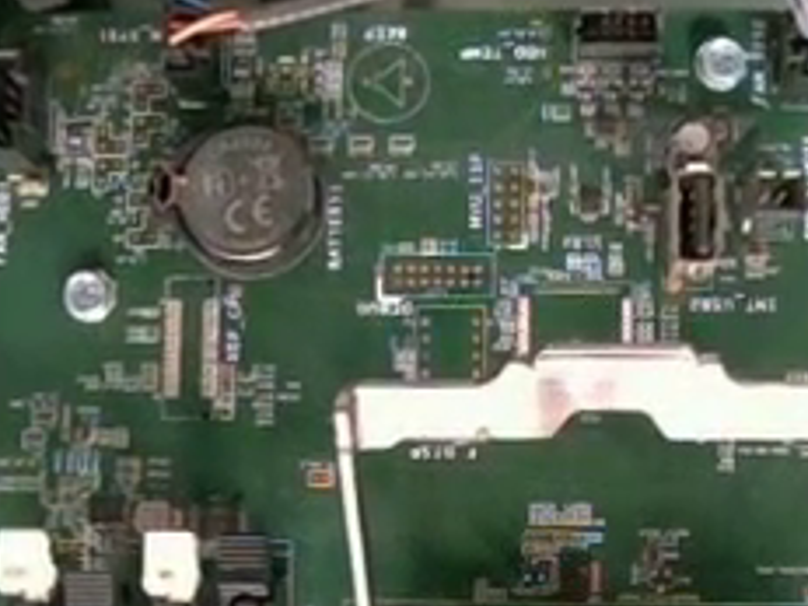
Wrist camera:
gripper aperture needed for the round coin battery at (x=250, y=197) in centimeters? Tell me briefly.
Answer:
2.2 cm, roughly.
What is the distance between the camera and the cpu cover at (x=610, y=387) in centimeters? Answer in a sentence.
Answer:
I'd estimate 14.9 cm.
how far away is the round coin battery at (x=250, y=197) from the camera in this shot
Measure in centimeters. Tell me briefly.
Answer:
Around 20.2 cm.
